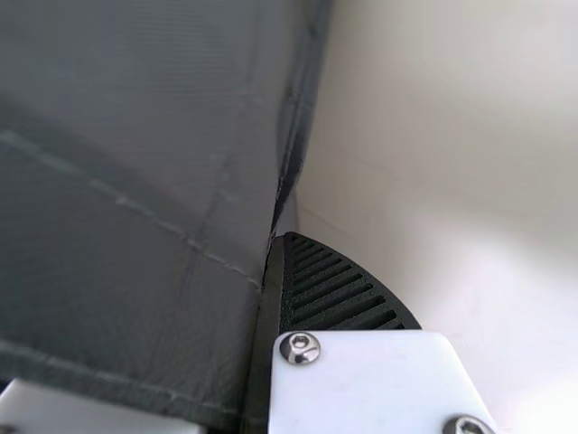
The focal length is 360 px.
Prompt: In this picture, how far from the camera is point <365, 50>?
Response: 0.293 m

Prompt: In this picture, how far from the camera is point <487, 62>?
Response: 0.235 m

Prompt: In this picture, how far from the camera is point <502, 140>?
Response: 0.216 m

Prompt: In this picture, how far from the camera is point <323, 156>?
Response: 0.283 m

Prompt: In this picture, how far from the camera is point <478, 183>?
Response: 0.216 m

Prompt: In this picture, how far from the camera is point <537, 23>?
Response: 0.226 m

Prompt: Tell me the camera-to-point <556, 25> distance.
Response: 0.219 m

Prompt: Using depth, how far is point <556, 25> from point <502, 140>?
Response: 0.080 m

